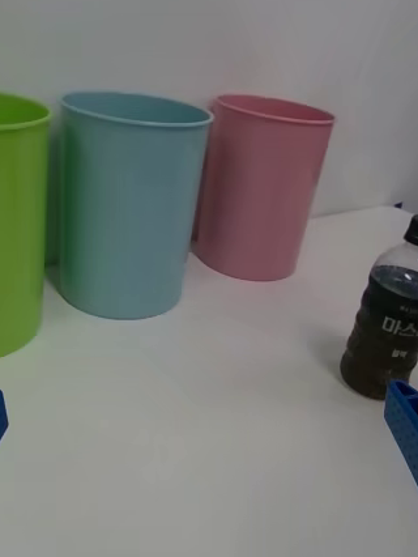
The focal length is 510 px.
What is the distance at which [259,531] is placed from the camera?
0.35 metres

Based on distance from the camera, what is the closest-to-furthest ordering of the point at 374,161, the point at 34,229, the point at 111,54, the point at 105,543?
the point at 105,543 < the point at 34,229 < the point at 111,54 < the point at 374,161

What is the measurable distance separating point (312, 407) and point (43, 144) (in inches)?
12.70

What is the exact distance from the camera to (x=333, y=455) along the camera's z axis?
0.42m

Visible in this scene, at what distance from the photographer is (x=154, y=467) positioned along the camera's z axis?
376 millimetres

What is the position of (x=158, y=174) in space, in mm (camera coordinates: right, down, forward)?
(-46, -96, 466)

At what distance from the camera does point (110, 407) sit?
421mm

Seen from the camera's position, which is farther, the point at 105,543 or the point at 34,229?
the point at 34,229

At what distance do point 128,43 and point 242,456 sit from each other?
43.4 centimetres

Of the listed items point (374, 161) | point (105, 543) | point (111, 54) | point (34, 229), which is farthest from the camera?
point (374, 161)

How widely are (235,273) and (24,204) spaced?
0.31 m

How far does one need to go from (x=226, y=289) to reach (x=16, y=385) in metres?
0.28

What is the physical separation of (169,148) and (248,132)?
14.3cm

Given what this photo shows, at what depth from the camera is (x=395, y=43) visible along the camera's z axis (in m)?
0.81

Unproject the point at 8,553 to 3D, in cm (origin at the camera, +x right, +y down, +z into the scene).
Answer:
(-11.8, 16.1, 30.4)

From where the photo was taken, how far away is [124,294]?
0.52 meters

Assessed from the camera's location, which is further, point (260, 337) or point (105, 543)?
point (260, 337)

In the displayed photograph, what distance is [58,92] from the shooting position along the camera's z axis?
526 mm

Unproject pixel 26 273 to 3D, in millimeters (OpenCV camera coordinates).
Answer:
(-157, -4, 440)

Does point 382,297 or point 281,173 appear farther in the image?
point 281,173

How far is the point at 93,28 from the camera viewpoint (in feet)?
1.69

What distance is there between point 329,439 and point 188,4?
1.582ft

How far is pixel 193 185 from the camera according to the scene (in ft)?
1.65
